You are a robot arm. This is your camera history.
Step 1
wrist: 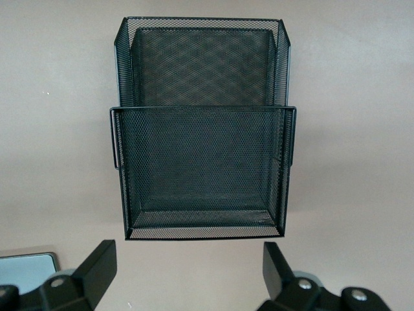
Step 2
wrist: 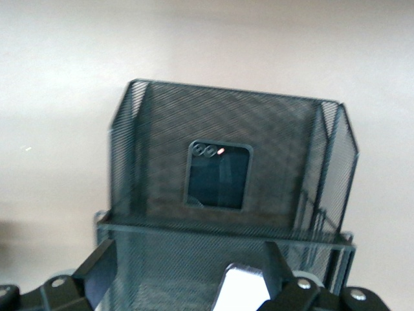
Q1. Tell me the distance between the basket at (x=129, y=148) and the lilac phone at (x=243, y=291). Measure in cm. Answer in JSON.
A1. {"answer_cm": 20.0}

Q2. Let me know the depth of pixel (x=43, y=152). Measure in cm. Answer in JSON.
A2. {"answer_cm": 37.1}

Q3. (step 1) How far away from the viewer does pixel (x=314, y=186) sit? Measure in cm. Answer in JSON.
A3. {"answer_cm": 52.9}

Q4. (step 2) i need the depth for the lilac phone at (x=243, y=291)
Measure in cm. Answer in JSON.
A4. {"answer_cm": 25.9}

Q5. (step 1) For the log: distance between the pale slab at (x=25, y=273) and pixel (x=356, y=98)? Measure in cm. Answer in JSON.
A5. {"answer_cm": 79.3}

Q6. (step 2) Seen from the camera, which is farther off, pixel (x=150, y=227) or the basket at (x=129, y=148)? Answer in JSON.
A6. {"answer": "basket at (x=129, y=148)"}

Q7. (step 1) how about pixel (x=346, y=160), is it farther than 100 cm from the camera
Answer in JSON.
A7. {"answer": false}

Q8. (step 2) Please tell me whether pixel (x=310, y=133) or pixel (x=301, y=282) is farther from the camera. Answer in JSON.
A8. {"answer": "pixel (x=310, y=133)"}

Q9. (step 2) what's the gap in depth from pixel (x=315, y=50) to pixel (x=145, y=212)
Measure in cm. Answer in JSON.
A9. {"answer_cm": 5.3}

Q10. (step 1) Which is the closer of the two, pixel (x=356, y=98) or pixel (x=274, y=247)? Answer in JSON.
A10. {"answer": "pixel (x=274, y=247)"}

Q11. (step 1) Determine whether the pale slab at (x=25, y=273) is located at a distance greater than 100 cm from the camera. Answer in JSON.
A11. {"answer": false}

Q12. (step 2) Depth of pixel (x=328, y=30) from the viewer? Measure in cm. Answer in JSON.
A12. {"answer_cm": 32.9}

